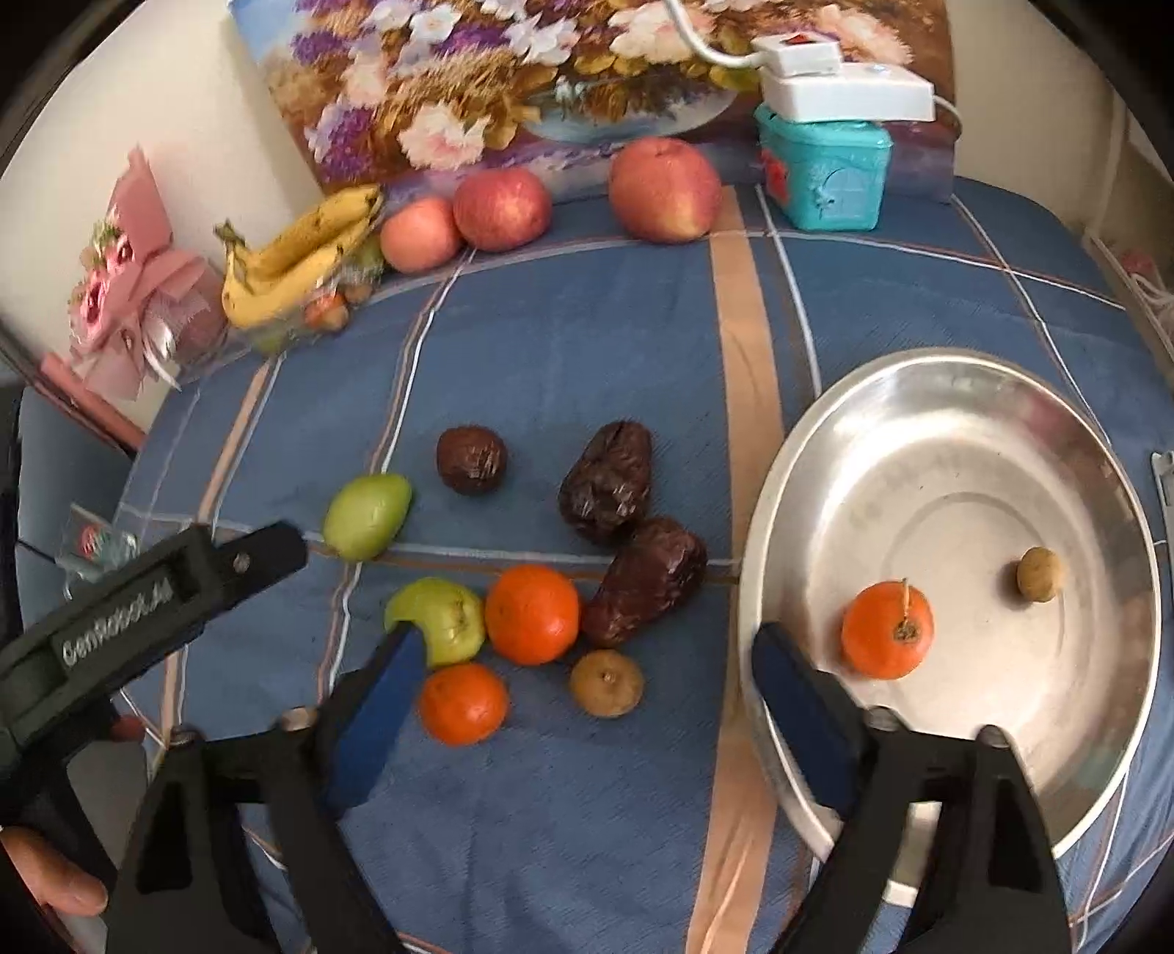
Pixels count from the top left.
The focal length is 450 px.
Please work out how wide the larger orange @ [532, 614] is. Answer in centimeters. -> 3.7 centimeters
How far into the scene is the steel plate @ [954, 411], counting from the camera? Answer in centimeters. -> 15.4 centimeters
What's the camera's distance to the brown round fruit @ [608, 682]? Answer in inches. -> 5.8 inches
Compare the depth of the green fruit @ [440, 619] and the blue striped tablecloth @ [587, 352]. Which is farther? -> The blue striped tablecloth
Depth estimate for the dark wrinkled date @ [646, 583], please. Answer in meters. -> 0.154 meters
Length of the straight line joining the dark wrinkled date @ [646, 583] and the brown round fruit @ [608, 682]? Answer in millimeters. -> 37 millimeters
